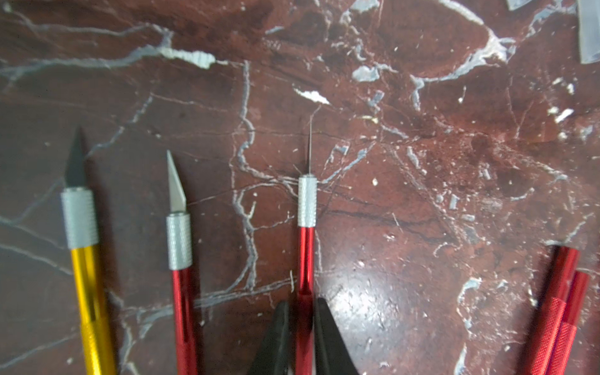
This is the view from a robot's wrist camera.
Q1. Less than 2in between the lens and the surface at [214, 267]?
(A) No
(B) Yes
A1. A

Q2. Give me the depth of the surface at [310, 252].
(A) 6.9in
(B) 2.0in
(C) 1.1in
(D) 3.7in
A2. D

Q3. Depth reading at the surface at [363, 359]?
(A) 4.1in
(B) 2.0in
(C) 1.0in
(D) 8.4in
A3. A

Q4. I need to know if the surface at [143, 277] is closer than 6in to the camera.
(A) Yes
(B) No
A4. A

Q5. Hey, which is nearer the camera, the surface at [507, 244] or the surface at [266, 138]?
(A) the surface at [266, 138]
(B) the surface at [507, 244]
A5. A

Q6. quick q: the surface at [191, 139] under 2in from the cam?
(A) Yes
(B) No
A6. B

